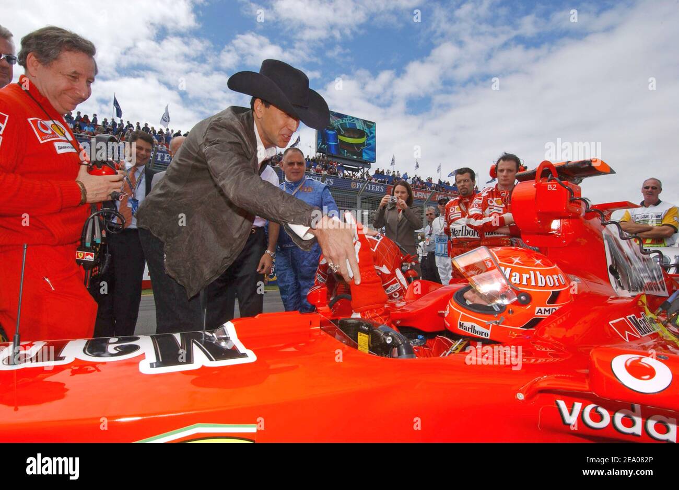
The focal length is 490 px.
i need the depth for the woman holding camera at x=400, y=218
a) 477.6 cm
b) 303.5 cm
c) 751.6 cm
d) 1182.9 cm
a
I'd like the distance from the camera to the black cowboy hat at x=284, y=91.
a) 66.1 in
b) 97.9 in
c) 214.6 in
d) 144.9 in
a
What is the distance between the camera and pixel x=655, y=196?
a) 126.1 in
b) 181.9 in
b
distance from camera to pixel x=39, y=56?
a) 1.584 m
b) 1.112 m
a
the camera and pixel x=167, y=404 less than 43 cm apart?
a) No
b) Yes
a
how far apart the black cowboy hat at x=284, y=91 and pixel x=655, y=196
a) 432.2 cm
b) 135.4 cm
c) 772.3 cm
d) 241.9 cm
a
